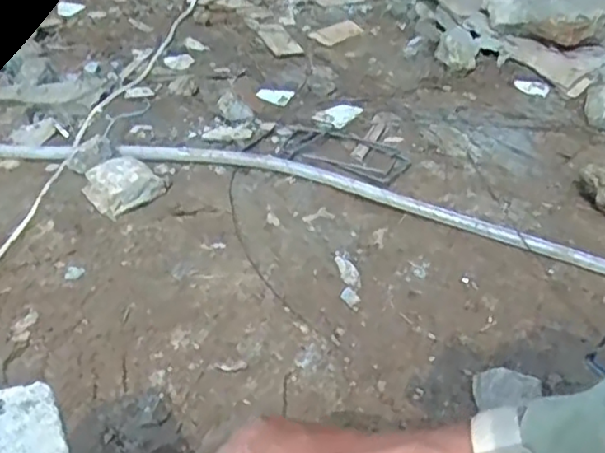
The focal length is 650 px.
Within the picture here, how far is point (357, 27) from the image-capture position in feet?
5.294

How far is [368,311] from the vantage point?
0.871 m

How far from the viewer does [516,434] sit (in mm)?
347

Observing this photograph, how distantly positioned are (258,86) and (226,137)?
273 millimetres

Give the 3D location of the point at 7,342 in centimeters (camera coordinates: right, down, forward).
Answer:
(-36.5, 14.3, 80.1)

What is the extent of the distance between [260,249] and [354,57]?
0.738 metres

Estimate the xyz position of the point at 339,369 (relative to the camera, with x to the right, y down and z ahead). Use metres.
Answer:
(0.044, 0.173, 0.785)

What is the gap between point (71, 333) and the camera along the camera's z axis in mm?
810

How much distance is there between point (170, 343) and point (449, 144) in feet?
2.133

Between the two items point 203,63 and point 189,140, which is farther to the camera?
point 203,63

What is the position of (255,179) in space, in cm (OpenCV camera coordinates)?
(-7.5, -7.6, 104.3)

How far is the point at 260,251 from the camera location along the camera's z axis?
0.929 meters

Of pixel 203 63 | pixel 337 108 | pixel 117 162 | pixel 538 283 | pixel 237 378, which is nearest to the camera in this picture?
pixel 237 378

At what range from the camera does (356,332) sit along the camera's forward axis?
2.748ft

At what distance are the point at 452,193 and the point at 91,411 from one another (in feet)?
2.105

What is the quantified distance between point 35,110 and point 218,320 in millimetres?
635

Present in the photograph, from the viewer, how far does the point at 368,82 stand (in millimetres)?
1373

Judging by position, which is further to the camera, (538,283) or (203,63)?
(203,63)

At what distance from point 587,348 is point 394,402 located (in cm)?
27.3

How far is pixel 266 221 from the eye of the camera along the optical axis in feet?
3.205

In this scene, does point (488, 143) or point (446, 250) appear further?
point (488, 143)

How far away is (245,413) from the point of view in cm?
72.4

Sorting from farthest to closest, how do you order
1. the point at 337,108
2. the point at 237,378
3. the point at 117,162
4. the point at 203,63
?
the point at 203,63 → the point at 337,108 → the point at 117,162 → the point at 237,378
